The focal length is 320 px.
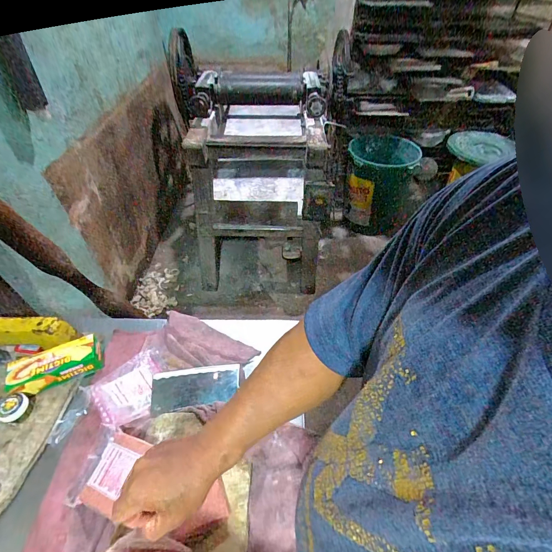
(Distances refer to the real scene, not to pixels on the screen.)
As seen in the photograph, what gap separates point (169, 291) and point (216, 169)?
763 millimetres

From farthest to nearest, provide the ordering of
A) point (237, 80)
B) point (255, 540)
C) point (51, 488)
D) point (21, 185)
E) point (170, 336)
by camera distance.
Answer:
point (237, 80) → point (21, 185) → point (170, 336) → point (51, 488) → point (255, 540)

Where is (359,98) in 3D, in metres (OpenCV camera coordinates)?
(0.419, -0.893, 1.615)

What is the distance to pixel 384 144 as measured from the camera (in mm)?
1833

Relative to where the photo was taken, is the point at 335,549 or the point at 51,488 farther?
the point at 51,488

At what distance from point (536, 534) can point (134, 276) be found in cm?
203.5

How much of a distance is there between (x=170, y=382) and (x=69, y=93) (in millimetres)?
1422

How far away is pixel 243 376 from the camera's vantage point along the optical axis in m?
0.673

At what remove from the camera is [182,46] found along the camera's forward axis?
156.6 cm

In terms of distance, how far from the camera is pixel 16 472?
0.536 meters

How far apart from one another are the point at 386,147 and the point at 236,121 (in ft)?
2.841

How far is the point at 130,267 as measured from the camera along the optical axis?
1.910 m

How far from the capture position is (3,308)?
0.953m

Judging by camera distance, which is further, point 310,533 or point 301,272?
point 301,272

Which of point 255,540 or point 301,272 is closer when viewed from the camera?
point 255,540

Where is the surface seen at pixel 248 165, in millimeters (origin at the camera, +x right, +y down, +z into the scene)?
(-131, -529, 1536)

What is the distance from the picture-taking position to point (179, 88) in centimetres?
143.1

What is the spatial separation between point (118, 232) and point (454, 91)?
2.096 m

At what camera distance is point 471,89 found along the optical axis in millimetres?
1875

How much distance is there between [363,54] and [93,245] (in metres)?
1.570

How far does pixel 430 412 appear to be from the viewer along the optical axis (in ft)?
0.690

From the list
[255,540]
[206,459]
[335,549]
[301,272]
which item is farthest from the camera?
[301,272]

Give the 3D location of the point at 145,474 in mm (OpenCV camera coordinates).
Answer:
(-147, 223, 362)
